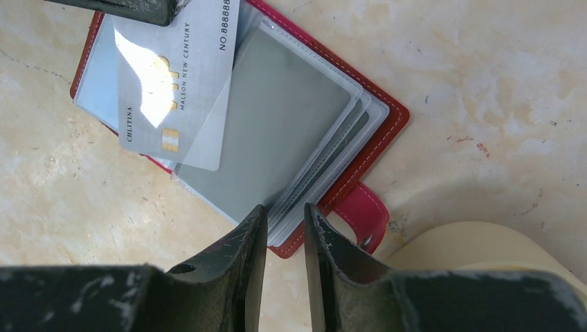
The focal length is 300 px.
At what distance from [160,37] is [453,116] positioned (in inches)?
5.41

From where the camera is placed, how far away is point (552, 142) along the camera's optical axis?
0.427 ft

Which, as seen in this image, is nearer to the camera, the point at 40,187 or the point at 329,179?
the point at 329,179

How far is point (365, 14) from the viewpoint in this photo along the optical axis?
0.13 metres

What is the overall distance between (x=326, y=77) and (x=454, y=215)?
0.305 feet

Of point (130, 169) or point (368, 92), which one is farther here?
point (130, 169)

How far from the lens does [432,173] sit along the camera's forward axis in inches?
5.68

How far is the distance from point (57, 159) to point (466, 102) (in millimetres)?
237

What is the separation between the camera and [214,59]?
0.443 feet

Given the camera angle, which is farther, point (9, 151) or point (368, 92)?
point (9, 151)

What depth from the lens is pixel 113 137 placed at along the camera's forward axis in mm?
177

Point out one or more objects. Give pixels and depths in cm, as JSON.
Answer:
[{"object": "holder", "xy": [391, 119], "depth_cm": 13.9}, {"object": "beige tray", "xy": [477, 241], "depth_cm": 12.5}, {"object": "silver card", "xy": [176, 90], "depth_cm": 14.2}]

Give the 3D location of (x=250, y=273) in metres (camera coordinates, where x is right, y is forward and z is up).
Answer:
(-0.013, 0.091, -0.032)

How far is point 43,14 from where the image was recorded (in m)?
0.17

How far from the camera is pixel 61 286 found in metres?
0.03

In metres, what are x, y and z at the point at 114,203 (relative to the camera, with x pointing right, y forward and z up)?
(-0.115, 0.190, -0.023)

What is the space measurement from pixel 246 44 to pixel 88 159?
12.9cm

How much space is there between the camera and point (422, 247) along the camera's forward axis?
0.14 metres
